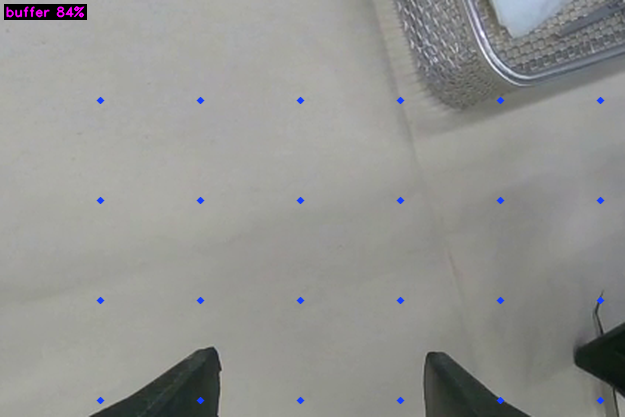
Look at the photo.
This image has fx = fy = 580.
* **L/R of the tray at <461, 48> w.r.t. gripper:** Right
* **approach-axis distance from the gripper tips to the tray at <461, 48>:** 7.2 inches
